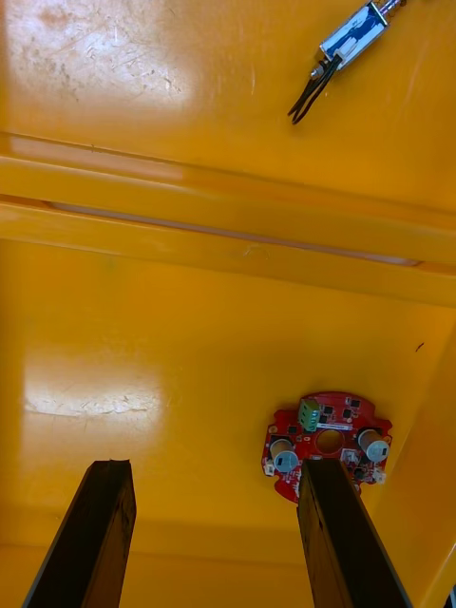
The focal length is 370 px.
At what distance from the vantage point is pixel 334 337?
0.240 metres

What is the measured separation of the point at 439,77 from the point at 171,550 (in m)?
0.377

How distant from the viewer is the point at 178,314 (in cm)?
23.1

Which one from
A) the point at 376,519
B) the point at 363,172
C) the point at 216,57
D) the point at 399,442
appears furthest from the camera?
the point at 376,519

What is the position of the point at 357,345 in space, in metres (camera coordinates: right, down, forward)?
(0.090, 0.033, 0.243)

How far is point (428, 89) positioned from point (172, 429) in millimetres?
257

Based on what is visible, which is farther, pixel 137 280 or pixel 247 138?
pixel 137 280

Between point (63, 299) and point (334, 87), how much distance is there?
193 millimetres

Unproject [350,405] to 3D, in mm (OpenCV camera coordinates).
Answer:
(90, 76, 256)

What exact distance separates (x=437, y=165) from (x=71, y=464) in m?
0.309

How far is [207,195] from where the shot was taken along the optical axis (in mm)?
145

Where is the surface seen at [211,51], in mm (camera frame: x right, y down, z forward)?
(-4, -121, 183)

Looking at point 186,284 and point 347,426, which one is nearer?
point 186,284

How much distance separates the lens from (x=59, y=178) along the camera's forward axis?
14.0 cm

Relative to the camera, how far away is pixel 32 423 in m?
0.258

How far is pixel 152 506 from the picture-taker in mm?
288

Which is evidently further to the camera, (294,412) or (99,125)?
(294,412)

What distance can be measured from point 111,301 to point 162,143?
0.096 metres

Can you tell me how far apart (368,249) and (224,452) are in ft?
0.612

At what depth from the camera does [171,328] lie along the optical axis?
0.234m

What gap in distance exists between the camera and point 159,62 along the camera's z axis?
0.184 meters

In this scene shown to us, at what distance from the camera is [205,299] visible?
229mm

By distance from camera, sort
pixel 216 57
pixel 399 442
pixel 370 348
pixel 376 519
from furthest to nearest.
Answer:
pixel 376 519 → pixel 399 442 → pixel 370 348 → pixel 216 57
